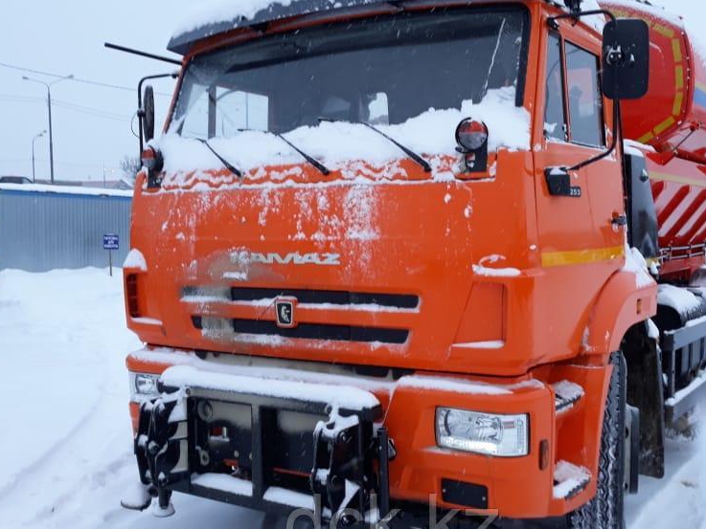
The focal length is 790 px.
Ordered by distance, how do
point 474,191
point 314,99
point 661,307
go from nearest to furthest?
point 474,191
point 314,99
point 661,307

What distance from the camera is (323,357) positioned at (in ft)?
11.4

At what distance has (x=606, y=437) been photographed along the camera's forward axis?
3723 millimetres

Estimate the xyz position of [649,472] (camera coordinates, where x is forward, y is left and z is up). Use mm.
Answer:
(4602, -1755, -1229)

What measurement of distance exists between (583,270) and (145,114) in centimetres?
261

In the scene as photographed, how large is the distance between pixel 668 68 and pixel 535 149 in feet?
7.44

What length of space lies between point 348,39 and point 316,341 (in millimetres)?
1421

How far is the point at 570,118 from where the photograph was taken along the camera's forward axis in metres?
3.64

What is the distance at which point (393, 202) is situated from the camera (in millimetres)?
3239

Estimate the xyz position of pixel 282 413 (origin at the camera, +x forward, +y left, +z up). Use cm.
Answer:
(350, 31, -66)

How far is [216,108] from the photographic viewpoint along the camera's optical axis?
13.7 ft

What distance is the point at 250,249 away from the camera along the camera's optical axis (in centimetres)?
362

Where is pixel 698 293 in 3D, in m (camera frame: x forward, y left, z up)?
(5.67, -2.54, -0.21)

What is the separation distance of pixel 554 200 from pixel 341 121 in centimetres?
104

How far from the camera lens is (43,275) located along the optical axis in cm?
1992

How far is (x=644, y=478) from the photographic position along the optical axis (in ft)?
16.7

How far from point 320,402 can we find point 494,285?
0.88 m

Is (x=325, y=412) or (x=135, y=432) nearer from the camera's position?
(x=325, y=412)

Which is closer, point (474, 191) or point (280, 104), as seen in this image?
point (474, 191)

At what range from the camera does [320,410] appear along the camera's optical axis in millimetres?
3287

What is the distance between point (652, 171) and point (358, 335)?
2.71 meters

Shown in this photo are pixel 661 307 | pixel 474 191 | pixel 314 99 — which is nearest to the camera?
pixel 474 191

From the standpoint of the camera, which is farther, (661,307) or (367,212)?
(661,307)
